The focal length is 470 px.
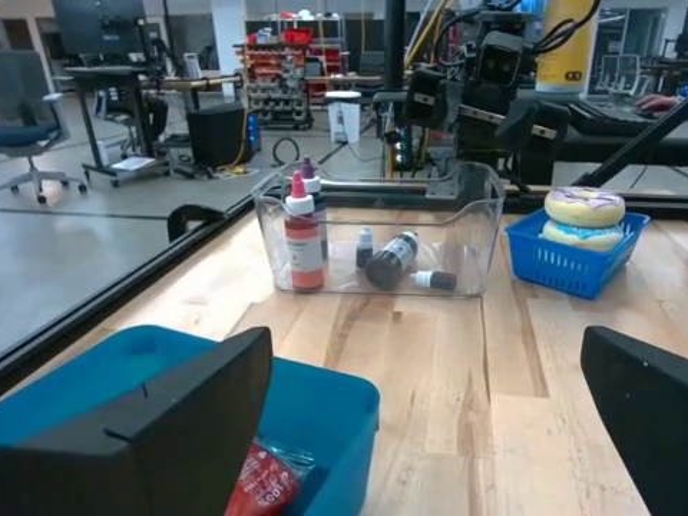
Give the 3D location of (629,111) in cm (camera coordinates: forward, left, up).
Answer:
(103.2, -67.4, 34.7)

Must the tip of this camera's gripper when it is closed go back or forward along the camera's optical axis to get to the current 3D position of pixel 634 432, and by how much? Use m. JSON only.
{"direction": "back", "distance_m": 0.025}

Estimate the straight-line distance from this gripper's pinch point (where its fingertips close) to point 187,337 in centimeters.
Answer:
23.5

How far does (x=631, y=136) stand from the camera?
3.022 ft

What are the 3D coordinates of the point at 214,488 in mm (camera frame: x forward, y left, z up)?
(81, 22, -39)

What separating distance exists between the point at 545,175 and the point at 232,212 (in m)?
0.715

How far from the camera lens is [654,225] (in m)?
0.635

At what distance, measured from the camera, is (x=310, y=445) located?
0.922 ft

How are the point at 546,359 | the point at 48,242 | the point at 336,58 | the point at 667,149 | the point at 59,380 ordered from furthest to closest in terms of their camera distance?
the point at 336,58 > the point at 48,242 > the point at 667,149 > the point at 546,359 > the point at 59,380

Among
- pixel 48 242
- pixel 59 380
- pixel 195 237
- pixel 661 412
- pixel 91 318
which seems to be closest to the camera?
pixel 661 412

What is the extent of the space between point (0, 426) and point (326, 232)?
288mm

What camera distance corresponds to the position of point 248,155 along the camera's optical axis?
4.568 metres

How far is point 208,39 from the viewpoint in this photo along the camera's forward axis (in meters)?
4.918

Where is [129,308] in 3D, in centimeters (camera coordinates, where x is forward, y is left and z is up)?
(48.2, 21.2, -5.1)

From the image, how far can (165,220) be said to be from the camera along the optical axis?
340.1 cm

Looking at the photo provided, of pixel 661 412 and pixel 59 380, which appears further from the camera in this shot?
pixel 59 380

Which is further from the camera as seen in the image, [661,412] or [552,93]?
[552,93]

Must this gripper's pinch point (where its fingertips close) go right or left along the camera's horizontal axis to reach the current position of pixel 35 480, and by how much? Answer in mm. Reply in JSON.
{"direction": "left", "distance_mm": 50}

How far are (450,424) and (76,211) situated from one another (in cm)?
396.0

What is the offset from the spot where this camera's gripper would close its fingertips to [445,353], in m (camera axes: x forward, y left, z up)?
(0.276, -0.065, -0.060)

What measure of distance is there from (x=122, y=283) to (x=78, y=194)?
4.144 m

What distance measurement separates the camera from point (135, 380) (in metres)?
0.320

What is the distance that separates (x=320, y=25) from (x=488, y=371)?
5.216 m

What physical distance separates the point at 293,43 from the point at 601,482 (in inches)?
209.89

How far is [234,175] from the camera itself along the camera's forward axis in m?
4.415

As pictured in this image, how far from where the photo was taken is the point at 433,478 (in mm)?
271
